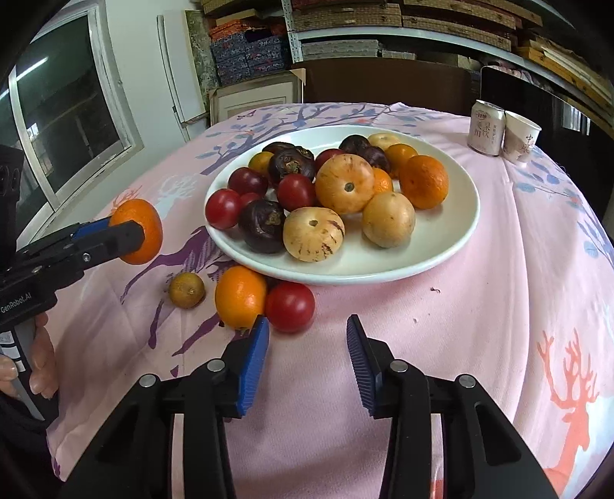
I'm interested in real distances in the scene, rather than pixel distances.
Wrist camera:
The segment joining pixel (281, 398) and pixel (460, 258) has a length of 16.3 centimeters.
Of pixel (343, 108) and pixel (131, 395), the camera is farther from pixel (343, 108).
Of the two, pixel (364, 237) and pixel (291, 295), the one nearest the camera is pixel (291, 295).
Along the camera's viewing axis, pixel (281, 398) is 11.6 centimeters out.
The actual distance between pixel (364, 237) and pixel (291, 295) is close to 8.0 centimeters.
Pixel (460, 258) is at a depth of 16.0 centimeters.
The distance between the lens and pixel (432, 418) is 9.2 centimeters.
